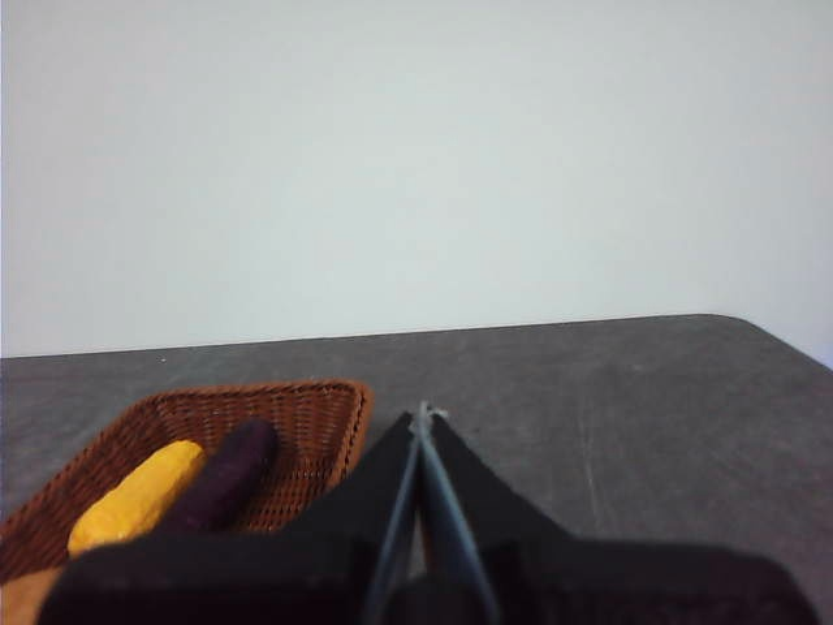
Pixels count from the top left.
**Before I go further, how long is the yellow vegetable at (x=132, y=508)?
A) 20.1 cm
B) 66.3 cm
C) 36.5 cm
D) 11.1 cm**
D

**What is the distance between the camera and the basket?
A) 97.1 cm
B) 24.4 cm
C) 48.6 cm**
C

